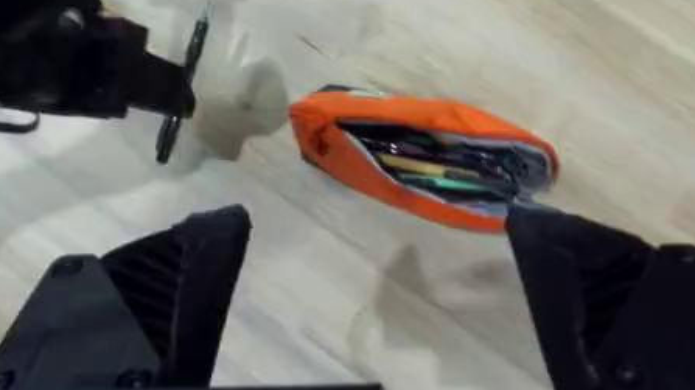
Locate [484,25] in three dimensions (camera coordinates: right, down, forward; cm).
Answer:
(12.9, -16.1, 52.8)

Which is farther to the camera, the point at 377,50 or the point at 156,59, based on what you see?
the point at 377,50

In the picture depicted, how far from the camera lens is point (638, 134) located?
50.2 centimetres

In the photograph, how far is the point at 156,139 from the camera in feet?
1.84

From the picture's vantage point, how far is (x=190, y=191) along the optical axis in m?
0.55

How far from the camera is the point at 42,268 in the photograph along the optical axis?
0.56m

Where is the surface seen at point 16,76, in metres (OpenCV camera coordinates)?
(-0.191, -0.069, 0.336)

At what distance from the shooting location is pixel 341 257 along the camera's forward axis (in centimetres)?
52.8

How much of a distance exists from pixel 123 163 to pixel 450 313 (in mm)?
342

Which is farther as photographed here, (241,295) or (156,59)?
(241,295)

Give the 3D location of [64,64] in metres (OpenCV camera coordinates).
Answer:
(-0.174, -0.081, 0.357)

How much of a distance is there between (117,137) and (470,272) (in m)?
0.36

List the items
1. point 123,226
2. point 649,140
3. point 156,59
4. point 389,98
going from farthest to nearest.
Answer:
1. point 123,226
2. point 649,140
3. point 389,98
4. point 156,59

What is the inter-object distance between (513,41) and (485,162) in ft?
0.43

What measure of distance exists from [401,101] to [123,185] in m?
0.29

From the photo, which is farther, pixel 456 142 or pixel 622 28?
pixel 622 28

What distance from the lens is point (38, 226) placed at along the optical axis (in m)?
0.57

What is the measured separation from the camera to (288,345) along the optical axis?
0.53 metres

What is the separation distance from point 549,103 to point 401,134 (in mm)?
151

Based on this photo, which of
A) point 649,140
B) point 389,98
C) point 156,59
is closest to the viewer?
point 156,59

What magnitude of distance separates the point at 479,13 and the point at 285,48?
189 mm

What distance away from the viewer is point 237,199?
54.5cm

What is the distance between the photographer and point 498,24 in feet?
1.73
